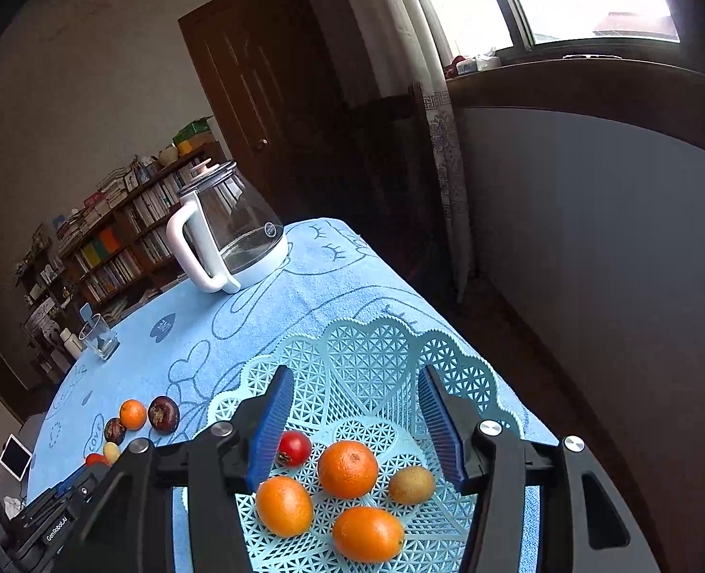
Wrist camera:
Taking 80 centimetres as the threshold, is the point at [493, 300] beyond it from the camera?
yes
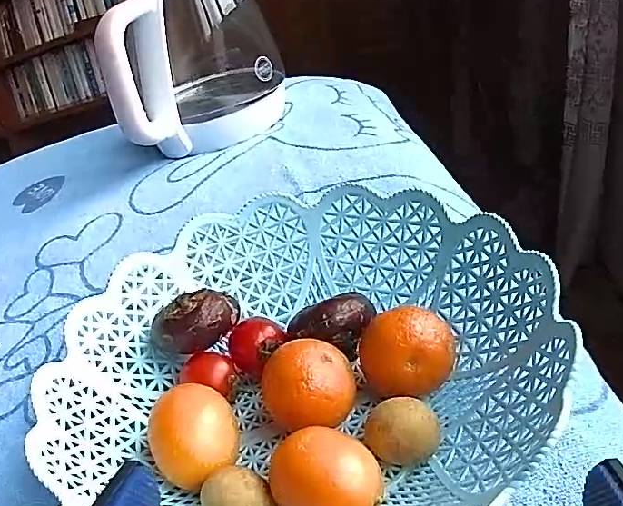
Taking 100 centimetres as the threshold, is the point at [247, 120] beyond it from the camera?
no
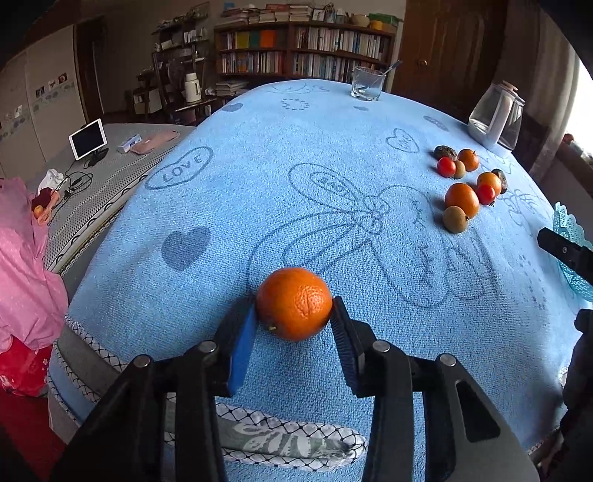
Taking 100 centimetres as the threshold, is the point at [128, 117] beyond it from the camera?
yes
